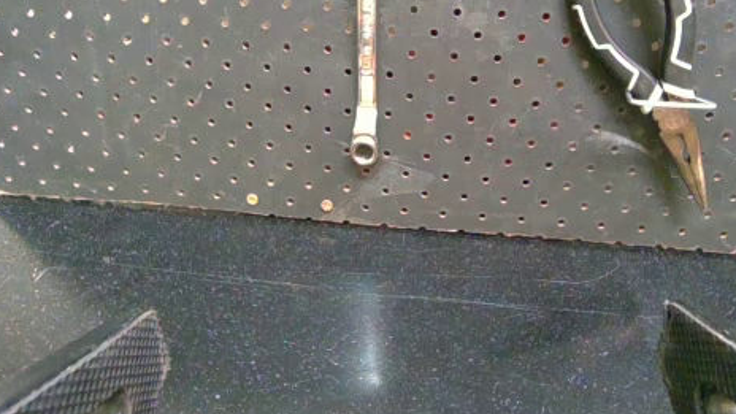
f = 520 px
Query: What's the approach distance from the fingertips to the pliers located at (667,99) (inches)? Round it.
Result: 9
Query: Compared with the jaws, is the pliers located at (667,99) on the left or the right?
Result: right
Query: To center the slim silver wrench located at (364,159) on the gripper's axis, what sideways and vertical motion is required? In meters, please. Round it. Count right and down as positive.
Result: [-0.04, 0.08]
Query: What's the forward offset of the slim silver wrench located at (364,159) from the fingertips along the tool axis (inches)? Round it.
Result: 9
